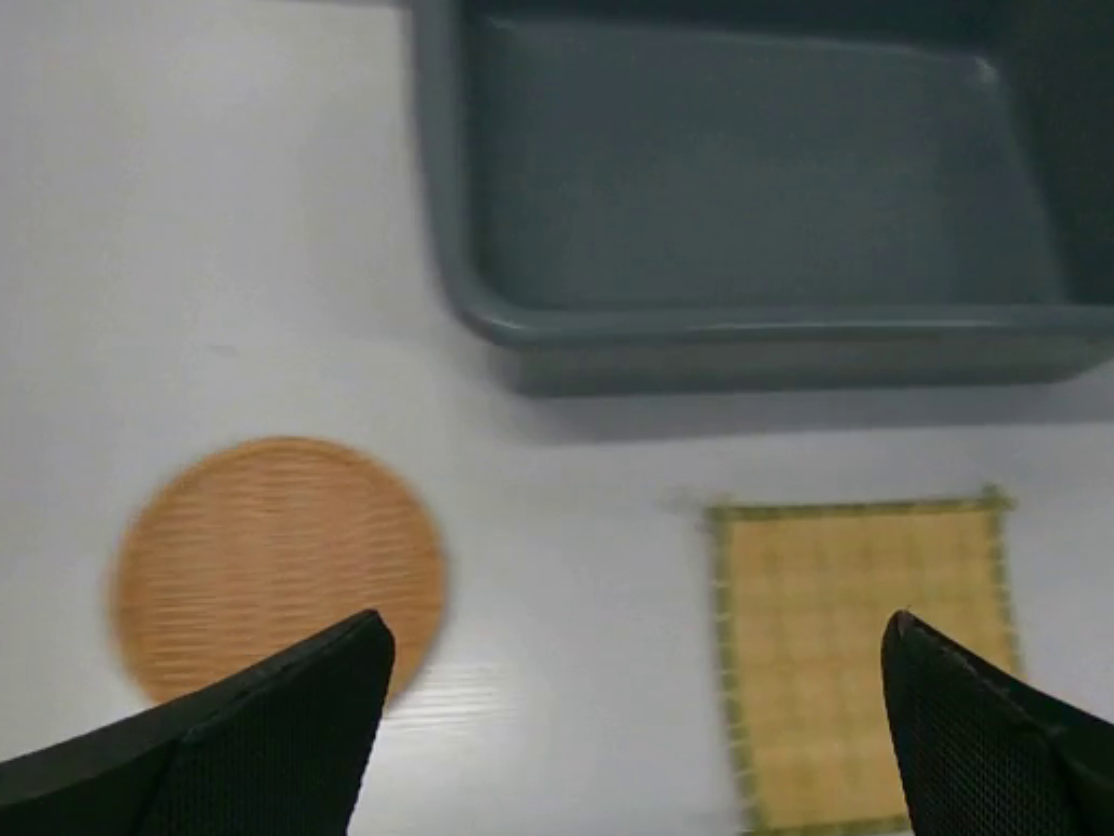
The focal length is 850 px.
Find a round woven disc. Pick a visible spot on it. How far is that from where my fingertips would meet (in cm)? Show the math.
Where the fingertips would meet: pixel (630, 621), depth ≈ 14.9 cm
Round woven disc: pixel (279, 538), depth ≈ 48.1 cm
Ahead = object depth - fingertip depth = 48.1 - 14.9 = 33.2 cm
Right of the fingertips ≈ -21.3 cm
Down from the fingertips ≈ -1.0 cm
Straight-line distance = sqrt(ahead^2 + right^2 + down^2) = sqrt(33.2^2 + (-21.3)^2 + (-1.0)^2) = 39.5 cm
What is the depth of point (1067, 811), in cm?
7.9
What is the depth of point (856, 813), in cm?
52.1
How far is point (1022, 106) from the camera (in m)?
0.66
